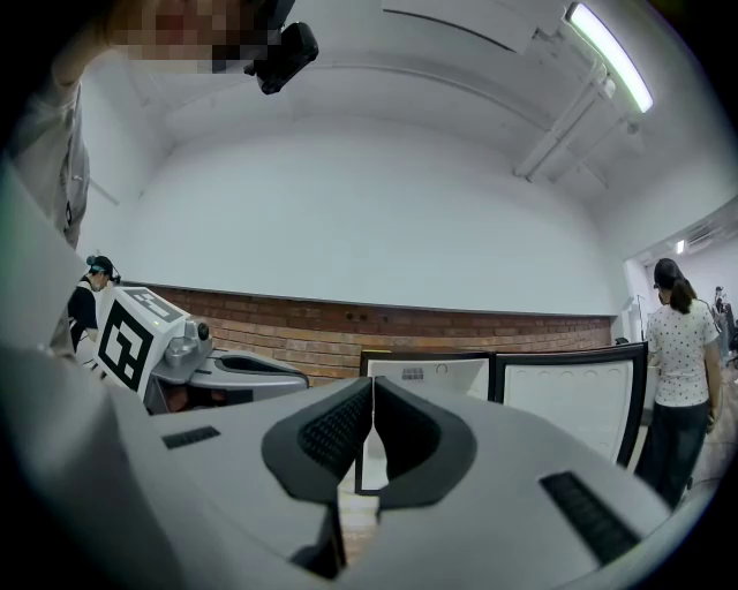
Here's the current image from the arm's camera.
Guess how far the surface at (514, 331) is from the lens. Approximately 939 mm.
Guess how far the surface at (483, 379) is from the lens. Approximately 457 mm.
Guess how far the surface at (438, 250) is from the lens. Approximately 877 mm.
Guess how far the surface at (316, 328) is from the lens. Approximately 850 mm.
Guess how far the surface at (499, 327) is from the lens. Approximately 934 mm.
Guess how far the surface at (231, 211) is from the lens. Approximately 829 mm.
